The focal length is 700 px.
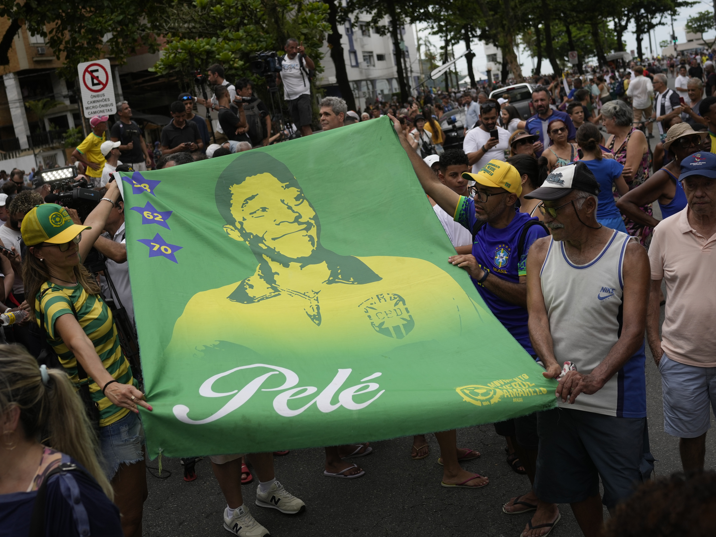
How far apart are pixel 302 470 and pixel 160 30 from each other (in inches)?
545

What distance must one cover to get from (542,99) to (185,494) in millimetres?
6921

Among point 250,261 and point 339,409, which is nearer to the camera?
point 339,409

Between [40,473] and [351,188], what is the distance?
275 cm

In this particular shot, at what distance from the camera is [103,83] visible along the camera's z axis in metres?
9.70

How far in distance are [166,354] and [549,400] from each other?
1829 mm

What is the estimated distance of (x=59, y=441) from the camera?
2.39 metres

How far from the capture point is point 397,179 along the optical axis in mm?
4527

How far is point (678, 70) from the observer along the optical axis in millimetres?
27191

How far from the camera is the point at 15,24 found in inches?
668

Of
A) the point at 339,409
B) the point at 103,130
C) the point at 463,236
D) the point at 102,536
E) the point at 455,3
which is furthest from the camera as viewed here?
the point at 455,3

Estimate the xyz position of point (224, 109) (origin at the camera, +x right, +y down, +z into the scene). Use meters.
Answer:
(-1.76, -2.09, 9.17)

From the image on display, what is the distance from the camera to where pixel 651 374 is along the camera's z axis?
5.97 m

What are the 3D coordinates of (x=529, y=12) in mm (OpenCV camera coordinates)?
(12716, -18980, 52389)

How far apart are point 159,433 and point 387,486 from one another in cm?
208

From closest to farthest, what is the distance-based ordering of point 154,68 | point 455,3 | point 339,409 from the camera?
point 339,409 < point 154,68 < point 455,3

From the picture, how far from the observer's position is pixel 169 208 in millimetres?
4318

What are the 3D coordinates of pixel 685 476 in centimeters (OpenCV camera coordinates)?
(63, 40, 139)

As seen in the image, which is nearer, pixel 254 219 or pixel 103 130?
pixel 254 219

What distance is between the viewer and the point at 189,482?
5168 mm

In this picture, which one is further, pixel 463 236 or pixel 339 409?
pixel 463 236

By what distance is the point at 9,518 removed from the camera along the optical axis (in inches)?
86.0

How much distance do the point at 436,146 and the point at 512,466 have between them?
374 inches
